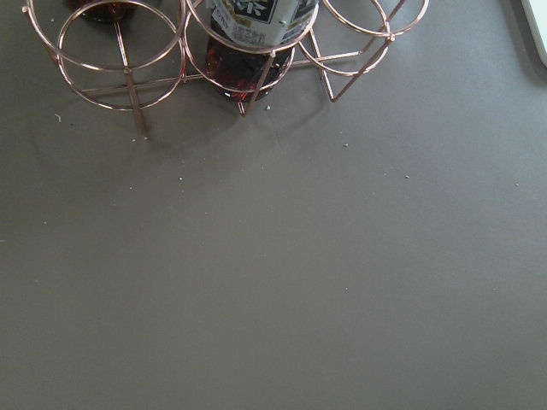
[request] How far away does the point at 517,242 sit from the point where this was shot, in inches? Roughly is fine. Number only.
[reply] 16
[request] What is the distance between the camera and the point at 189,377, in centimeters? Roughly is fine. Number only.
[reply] 32
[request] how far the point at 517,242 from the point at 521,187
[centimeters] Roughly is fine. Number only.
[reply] 6
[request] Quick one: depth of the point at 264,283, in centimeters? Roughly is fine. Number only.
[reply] 34
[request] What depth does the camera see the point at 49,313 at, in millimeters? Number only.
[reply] 299
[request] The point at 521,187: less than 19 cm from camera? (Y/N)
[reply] N
